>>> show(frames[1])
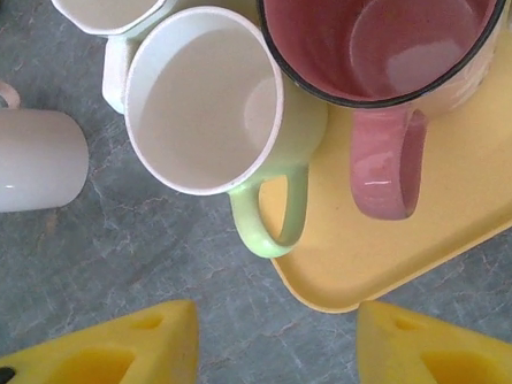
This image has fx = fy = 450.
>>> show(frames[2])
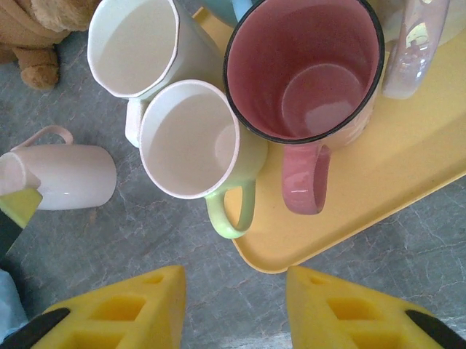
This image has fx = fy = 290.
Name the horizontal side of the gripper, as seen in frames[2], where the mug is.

left

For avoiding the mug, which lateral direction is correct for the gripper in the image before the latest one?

right

